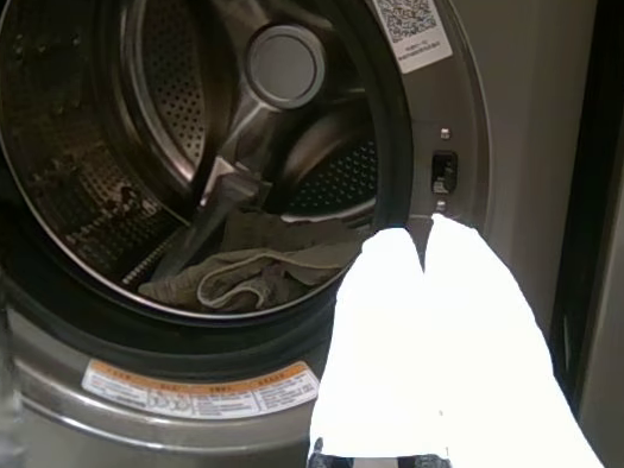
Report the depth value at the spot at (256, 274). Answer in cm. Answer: Around 81.3cm.
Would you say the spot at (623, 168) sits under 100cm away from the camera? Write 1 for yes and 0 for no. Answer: 1
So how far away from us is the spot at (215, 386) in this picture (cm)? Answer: Around 73.5cm.
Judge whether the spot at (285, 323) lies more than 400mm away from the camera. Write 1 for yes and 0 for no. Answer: 1
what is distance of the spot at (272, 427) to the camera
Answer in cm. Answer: Around 70.8cm.
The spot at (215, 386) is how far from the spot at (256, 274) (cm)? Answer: Around 13.3cm.
